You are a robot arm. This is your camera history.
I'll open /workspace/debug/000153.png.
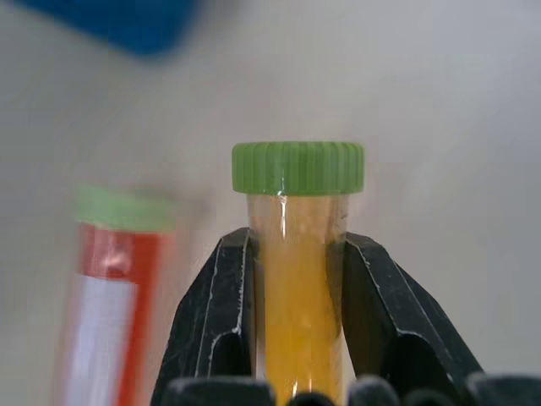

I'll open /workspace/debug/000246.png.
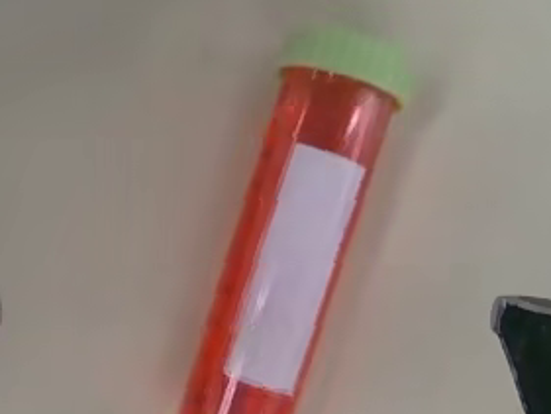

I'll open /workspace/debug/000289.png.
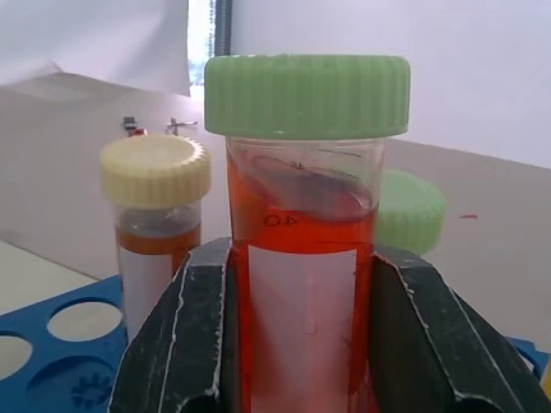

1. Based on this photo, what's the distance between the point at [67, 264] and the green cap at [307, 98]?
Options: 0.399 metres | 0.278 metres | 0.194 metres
0.278 metres
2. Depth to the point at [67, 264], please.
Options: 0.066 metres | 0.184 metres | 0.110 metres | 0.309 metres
0.309 metres
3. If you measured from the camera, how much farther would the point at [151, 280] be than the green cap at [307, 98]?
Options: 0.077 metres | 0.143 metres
0.077 metres
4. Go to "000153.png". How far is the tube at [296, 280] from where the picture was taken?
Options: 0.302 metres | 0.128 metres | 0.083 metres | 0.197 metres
0.083 metres
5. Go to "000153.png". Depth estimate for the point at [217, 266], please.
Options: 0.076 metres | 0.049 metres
0.076 metres
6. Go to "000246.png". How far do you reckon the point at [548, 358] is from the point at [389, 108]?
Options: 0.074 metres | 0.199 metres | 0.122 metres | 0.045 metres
0.122 metres
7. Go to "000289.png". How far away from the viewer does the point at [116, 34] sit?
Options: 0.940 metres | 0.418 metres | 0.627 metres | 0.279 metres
0.940 metres
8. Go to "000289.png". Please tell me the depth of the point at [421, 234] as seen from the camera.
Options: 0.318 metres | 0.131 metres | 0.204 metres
0.131 metres
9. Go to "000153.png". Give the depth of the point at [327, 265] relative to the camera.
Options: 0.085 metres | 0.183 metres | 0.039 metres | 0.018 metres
0.085 metres
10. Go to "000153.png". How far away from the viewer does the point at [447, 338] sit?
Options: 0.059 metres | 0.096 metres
0.059 metres
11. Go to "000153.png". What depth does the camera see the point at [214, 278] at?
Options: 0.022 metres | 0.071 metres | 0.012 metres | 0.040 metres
0.071 metres
